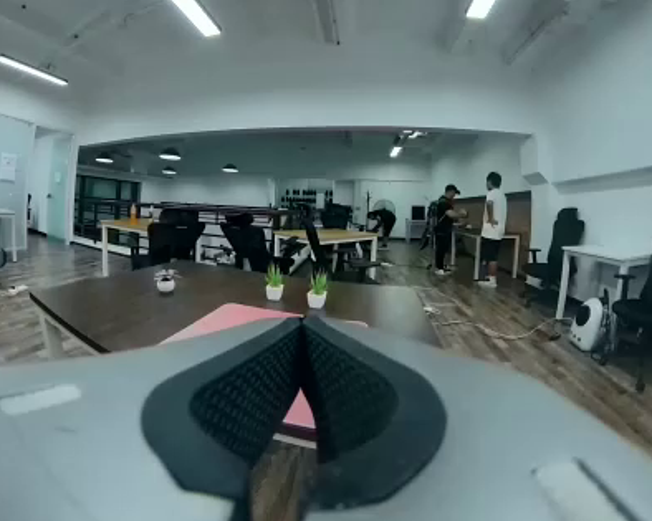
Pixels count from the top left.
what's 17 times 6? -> 17 times 6 is 102.
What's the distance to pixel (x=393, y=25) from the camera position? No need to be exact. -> 2.1 m.
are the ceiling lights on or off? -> The ceiling lights are on.
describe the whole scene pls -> The gripper's dark padded jaws fill the foreground, above a dark table with a pink mat and small plants in white pots. Behind it is an office with wood-look flooring, white walls, light-topped desks and black office chairs. A couple of people stand near a desk on the right, and another is bending over further back.
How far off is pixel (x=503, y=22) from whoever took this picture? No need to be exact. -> 1.6 m.
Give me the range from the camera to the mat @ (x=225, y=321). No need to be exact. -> 0.7 m.
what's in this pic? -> A wrist or gripper camera view of an open office with desks, black chairs, small potted plants on a dark table and a few people in the background.
